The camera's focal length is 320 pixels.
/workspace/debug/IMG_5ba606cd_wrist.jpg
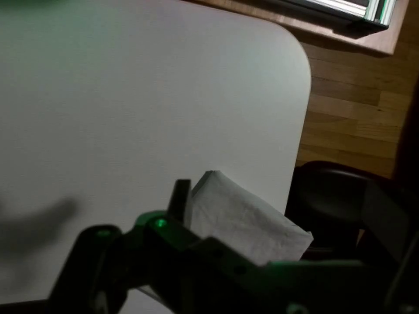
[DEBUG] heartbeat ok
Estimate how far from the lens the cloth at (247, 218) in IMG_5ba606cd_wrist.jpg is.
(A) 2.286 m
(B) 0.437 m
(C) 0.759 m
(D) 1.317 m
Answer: B
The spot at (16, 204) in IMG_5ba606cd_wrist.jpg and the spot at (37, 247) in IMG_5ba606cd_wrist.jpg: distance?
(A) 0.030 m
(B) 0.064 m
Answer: B
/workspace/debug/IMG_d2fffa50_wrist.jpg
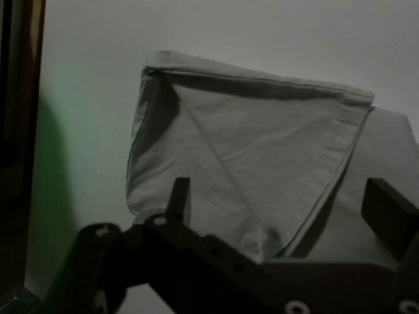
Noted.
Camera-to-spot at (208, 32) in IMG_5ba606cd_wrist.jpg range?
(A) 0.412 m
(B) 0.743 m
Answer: A
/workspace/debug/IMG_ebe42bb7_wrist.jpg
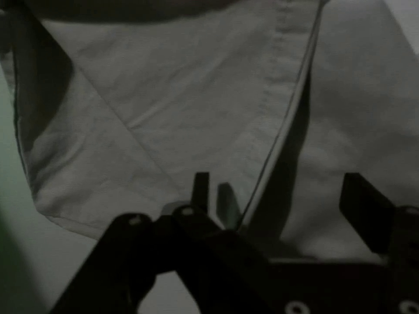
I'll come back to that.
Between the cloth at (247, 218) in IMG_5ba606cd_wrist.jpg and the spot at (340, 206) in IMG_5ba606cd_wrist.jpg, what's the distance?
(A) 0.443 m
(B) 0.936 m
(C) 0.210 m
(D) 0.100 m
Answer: C
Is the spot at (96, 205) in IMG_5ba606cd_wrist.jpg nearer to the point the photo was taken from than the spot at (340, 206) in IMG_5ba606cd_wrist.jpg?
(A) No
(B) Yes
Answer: B
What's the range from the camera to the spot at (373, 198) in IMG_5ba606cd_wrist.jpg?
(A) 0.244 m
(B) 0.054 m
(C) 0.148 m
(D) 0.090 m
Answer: C
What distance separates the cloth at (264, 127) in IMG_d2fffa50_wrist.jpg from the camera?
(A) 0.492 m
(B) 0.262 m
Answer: B
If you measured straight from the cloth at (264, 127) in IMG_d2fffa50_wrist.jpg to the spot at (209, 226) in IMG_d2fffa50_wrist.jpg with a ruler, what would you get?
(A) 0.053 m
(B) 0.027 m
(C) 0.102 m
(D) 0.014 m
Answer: C
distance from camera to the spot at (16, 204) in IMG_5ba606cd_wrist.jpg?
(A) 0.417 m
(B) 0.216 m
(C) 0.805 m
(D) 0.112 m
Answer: A
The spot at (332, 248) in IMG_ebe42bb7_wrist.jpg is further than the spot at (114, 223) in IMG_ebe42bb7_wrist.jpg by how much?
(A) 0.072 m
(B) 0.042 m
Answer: A
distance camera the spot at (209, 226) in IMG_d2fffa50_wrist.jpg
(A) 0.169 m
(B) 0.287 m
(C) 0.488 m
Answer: B
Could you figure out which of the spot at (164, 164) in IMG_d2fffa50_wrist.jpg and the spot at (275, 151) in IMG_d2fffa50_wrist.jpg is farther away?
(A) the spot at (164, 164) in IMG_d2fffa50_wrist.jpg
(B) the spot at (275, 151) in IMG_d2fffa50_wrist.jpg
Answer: A
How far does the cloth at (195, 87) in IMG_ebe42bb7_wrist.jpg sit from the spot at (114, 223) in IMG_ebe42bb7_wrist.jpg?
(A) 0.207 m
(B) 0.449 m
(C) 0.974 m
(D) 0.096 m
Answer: D
